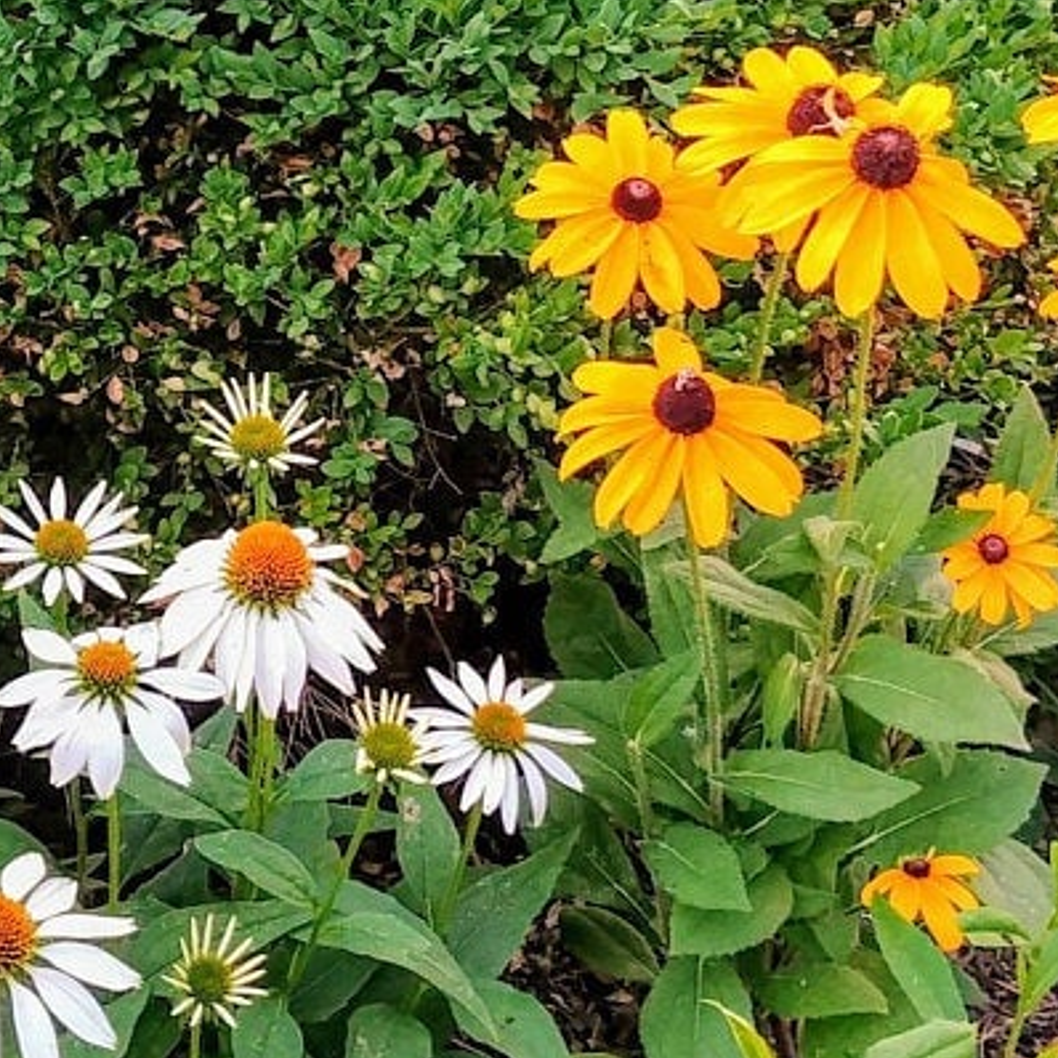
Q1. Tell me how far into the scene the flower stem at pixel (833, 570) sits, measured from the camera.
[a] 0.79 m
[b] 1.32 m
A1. [b] 1.32 m

